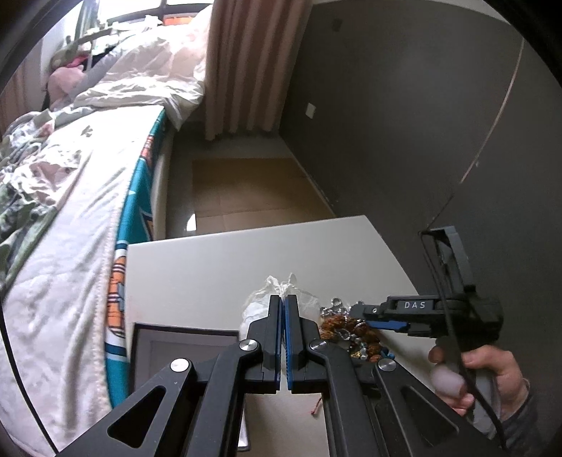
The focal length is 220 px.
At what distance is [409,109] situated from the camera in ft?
2.044

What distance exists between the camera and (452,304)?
0.458ft

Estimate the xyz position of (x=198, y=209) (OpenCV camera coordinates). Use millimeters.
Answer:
(-382, -90, 978)

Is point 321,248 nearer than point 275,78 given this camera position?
Yes

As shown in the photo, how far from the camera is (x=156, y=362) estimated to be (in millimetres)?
166

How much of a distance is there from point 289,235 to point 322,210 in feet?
2.705

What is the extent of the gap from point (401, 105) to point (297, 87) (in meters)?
0.940

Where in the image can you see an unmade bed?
[78,169]

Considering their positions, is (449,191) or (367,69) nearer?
(449,191)

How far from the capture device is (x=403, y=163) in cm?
70.3

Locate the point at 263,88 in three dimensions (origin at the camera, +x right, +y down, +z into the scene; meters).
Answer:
(-0.123, -1.001, 1.341)

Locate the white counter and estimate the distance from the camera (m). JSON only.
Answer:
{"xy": [215, 267], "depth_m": 0.288}

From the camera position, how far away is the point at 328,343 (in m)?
0.078

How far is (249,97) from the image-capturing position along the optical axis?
1.351 metres

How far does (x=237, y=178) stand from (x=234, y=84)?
67.7 centimetres

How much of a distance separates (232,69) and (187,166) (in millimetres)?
712

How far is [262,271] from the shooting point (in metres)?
0.301

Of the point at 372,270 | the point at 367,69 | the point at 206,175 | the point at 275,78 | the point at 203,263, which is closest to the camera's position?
the point at 203,263

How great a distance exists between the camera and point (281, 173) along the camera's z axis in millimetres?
1325
